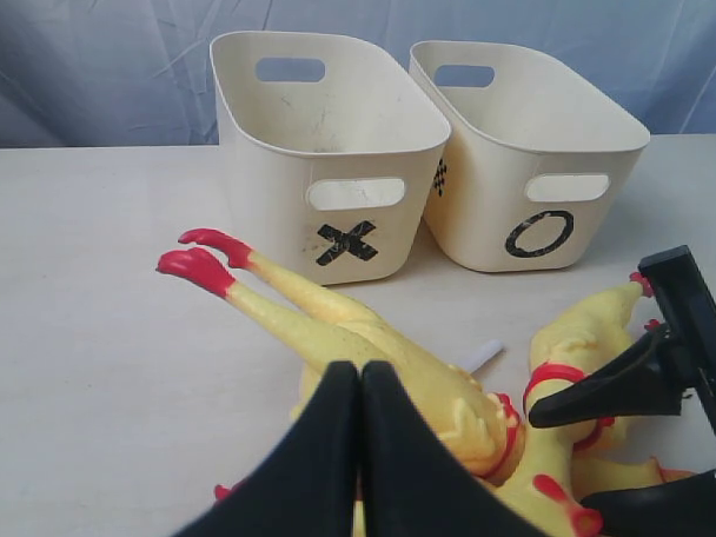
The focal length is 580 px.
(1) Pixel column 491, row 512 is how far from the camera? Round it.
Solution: 0.07 metres from the camera.
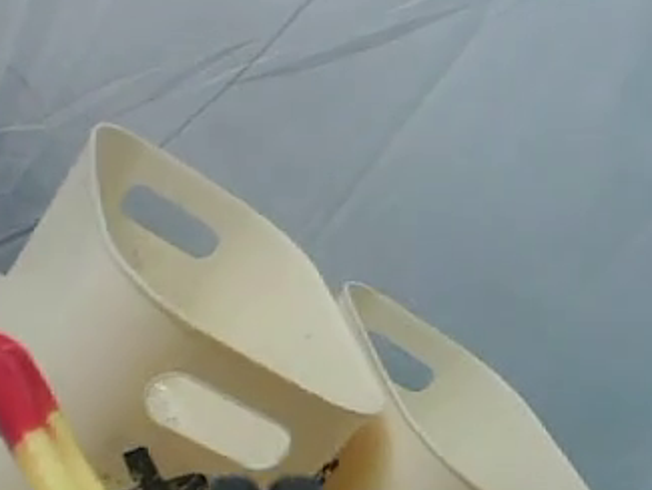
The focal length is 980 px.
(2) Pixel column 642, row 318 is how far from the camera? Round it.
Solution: 0.98 metres from the camera.
